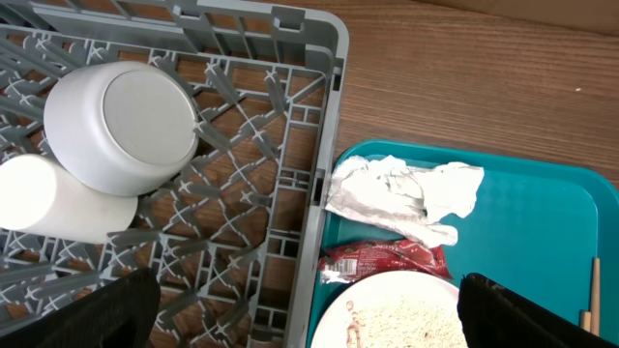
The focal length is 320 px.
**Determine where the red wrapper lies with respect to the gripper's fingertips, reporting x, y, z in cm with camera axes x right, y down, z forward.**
(5.3, 5.2, 22.1)

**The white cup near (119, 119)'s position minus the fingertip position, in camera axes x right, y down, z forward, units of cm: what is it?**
(-14.3, -7.5, 14.0)

